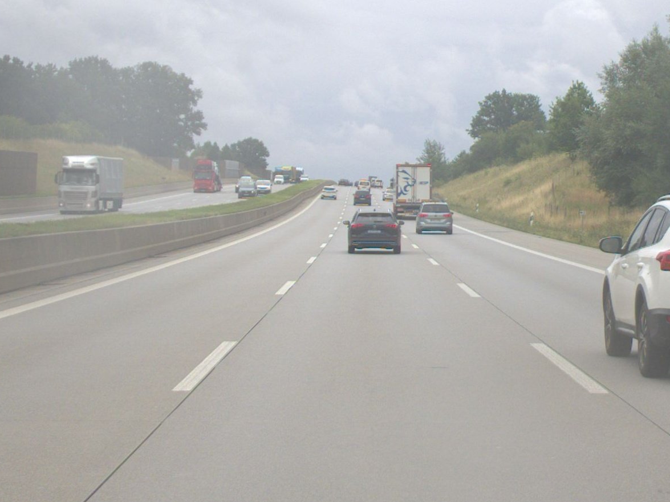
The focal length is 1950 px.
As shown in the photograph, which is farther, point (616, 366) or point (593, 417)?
point (616, 366)

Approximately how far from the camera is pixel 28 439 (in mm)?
12974

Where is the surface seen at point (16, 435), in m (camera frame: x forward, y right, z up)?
(13.24, -2.14, -1.23)

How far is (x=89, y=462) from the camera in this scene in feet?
38.5

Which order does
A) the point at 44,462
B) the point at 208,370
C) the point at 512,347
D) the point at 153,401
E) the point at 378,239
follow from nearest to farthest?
the point at 44,462 → the point at 153,401 → the point at 208,370 → the point at 512,347 → the point at 378,239

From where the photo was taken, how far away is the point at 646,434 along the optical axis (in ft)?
43.9

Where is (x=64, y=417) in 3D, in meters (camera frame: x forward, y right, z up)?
(14.25, -1.96, -1.20)

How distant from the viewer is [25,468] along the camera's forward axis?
11533 millimetres

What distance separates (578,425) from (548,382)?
11.7 feet

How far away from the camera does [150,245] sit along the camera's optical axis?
54.8 metres

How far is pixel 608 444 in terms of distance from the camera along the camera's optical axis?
12918mm

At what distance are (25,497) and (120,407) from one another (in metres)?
4.60

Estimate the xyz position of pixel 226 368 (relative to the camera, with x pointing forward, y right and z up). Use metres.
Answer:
(18.46, -1.02, -1.10)

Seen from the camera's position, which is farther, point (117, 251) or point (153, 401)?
point (117, 251)

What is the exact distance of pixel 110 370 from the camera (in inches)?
723

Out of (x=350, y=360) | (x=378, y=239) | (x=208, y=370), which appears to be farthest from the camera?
(x=378, y=239)

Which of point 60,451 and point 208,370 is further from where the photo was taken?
point 208,370

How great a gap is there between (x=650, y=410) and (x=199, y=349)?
23.9ft

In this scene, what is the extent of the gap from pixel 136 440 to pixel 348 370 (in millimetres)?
5766

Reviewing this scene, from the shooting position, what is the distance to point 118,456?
12025 millimetres

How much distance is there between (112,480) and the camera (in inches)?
431

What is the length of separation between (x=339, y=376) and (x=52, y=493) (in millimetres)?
7620

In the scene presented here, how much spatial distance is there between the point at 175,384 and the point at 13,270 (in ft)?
60.4
